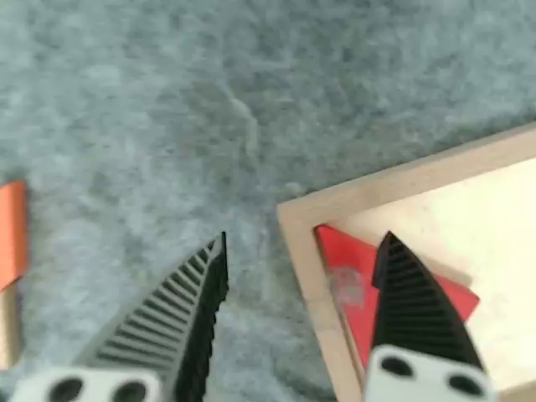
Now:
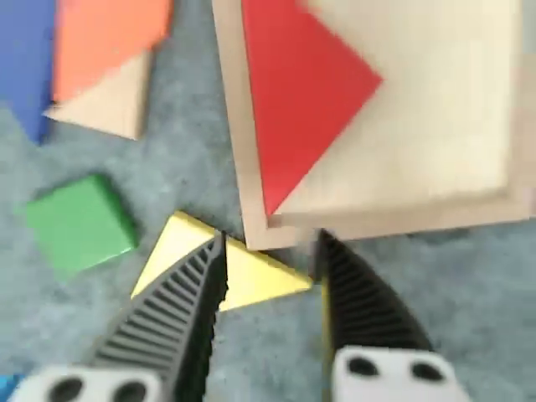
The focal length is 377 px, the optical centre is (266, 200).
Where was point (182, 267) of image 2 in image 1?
on the gripper
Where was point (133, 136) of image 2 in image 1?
[7, 367]
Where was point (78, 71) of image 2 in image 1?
out of view
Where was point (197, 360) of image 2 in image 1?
on the gripper
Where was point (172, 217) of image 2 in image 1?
out of view
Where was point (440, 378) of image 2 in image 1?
on the gripper
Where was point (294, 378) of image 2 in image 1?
out of view
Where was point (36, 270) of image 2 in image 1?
out of view
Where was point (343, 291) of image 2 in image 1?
on the gripper
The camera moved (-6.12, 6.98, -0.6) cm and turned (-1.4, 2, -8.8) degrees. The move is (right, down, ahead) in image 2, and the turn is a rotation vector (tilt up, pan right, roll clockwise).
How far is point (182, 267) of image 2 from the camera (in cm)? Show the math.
Same point in image 1: it moves with the camera, so can't triangulate
Estimated depth ≈ 10.7 cm
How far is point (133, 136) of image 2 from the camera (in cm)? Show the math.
Same point in image 1: (7, 367)
Lens distortion: small
Without the rotation = (7, 367) rotated by (1.4, -2, 8.8) degrees = (-33, 317)
Shift in y = 317 - 136 = 181 px
Pixels from centre = 317 - 200 = 117 px
Depth = (focal length · move down - pixels from centre · move ahead) / shift = (377 · 6.98 - 117 · (-0.6)) / 181 = (2631.46 - (-70.2)) / 181 = 2701.66 / 181 = 14.9 cm
